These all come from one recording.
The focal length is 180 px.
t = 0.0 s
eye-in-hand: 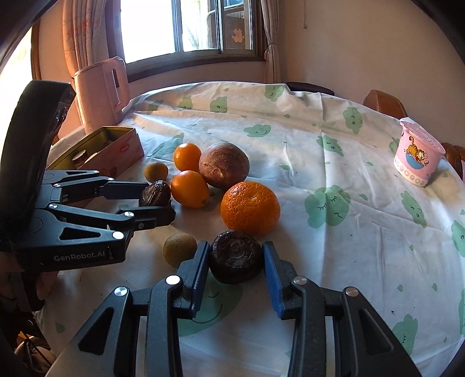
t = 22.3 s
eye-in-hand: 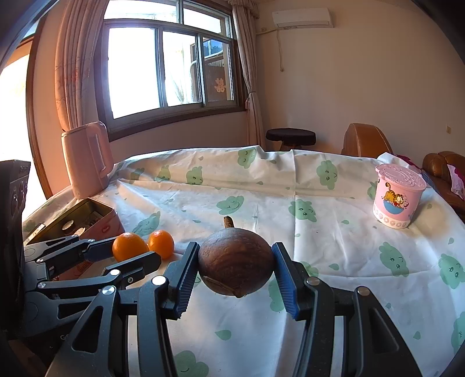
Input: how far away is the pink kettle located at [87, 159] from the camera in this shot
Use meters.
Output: roughly 0.376 meters
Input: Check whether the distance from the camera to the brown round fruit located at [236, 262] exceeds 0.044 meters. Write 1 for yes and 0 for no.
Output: 1
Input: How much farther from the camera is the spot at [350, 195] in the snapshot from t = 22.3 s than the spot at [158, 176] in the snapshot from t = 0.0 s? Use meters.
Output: 0.106 meters
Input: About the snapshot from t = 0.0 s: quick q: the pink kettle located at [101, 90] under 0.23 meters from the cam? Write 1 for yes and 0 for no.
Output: 0
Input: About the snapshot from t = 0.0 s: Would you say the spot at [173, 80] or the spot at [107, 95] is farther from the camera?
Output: the spot at [173, 80]
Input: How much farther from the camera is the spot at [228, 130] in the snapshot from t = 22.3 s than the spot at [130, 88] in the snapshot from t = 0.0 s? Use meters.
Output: 1.099 meters
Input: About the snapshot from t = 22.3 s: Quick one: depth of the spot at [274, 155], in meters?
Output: roughly 0.374 meters
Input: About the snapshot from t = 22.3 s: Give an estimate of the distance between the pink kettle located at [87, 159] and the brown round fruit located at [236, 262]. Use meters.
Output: roughly 0.533 meters
